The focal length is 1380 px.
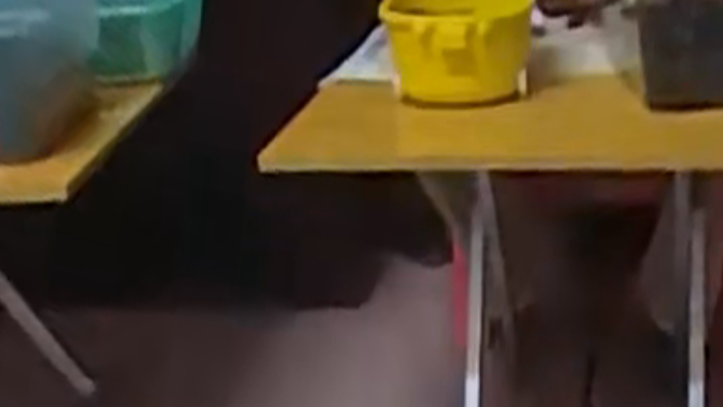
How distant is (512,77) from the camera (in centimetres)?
141.3

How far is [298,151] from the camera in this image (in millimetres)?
1328

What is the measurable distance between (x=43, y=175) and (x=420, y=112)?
1.393 feet

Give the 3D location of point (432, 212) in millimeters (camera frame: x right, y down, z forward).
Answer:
(96, 13, 1874)

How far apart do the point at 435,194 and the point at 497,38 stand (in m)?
0.442

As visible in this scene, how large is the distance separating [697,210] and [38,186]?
0.722 metres

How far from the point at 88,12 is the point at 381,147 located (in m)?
0.456

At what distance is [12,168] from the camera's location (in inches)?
50.83

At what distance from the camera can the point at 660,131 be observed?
1257mm

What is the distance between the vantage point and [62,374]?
174.0 centimetres

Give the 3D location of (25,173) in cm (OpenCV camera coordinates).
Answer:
(-30.9, -2.7, 130.2)

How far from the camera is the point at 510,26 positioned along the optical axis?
1386mm

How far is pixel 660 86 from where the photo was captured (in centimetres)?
151.7

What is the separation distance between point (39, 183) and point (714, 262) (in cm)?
83.3

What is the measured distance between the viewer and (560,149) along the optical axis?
133.6 cm

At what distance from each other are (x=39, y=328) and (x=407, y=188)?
0.500 metres

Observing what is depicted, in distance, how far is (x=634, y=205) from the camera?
1.560 meters

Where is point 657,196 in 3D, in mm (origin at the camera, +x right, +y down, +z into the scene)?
(331, -9, 1531)
